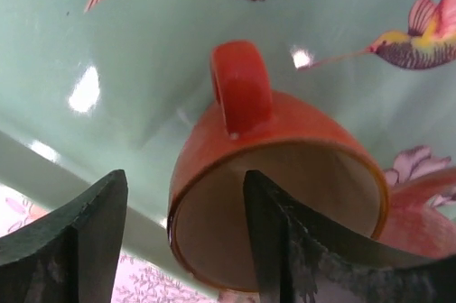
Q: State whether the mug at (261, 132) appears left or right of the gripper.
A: Right!
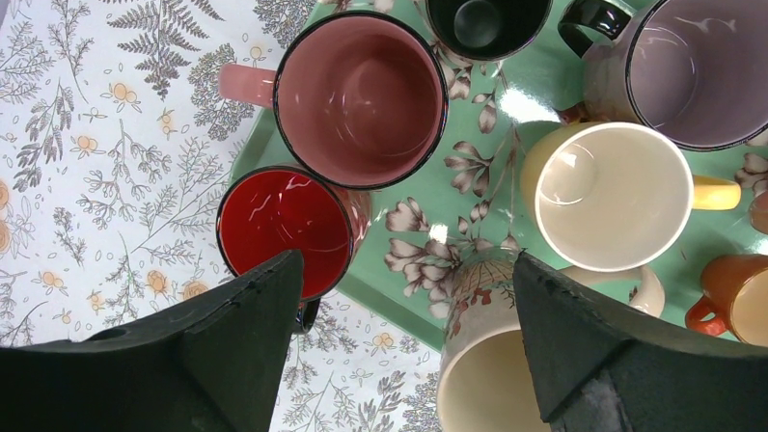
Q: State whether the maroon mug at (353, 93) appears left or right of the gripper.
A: Left!
